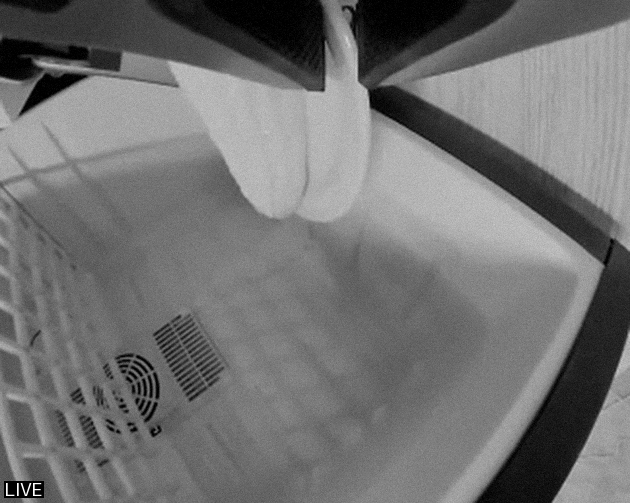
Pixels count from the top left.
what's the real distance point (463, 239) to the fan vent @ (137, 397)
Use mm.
Approximately 311 mm
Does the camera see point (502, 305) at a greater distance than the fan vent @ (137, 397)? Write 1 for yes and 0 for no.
0
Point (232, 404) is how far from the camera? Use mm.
Approximately 262 mm
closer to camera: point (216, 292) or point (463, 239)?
Point (463, 239)
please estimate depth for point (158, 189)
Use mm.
Approximately 339 mm
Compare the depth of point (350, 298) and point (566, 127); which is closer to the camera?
Point (566, 127)
